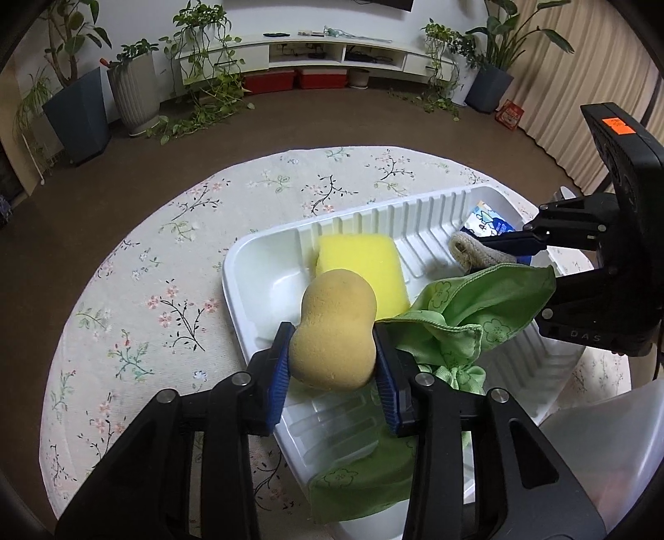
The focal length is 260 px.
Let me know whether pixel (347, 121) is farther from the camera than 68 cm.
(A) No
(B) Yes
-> B
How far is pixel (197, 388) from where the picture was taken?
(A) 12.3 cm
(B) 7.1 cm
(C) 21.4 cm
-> A
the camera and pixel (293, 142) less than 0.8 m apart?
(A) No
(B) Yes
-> A
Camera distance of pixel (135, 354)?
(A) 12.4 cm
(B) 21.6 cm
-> A
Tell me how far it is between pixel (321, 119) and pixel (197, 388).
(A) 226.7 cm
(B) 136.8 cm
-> B
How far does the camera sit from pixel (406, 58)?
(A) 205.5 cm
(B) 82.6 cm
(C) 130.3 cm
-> C
